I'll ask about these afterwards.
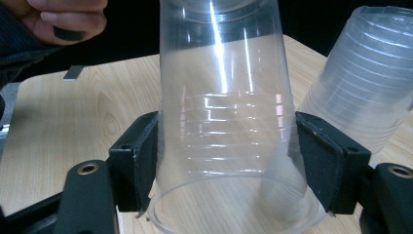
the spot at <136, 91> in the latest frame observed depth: 35.3 centimeters.
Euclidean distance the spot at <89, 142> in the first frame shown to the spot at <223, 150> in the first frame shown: 24.1 centimeters.
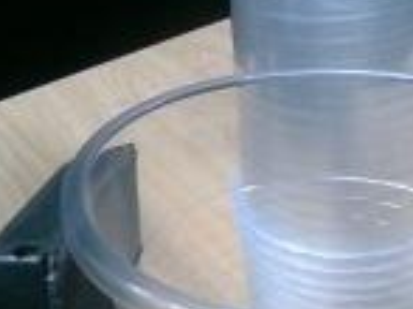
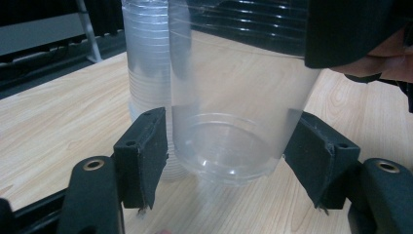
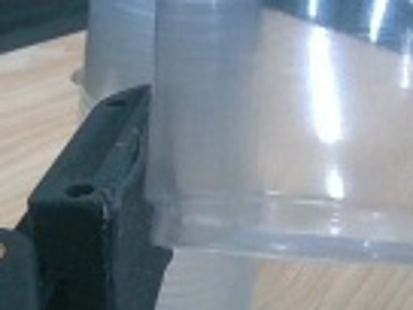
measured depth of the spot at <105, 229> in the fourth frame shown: 7.6 centimeters.
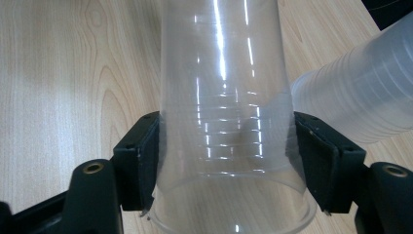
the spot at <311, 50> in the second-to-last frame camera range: 7.5 centimeters.
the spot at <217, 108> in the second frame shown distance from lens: 13.3 centimeters.
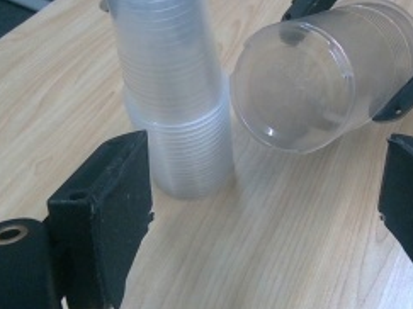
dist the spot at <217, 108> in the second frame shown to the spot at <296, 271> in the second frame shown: 4.6 centimeters.
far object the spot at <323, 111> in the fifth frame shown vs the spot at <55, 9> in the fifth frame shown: The spot at <55, 9> in the fifth frame shown.
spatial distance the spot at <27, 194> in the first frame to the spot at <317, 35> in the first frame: 144.0 centimeters.
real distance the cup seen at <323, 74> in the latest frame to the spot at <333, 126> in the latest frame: 1.9 centimeters.
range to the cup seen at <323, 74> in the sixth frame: 12.6 centimeters.
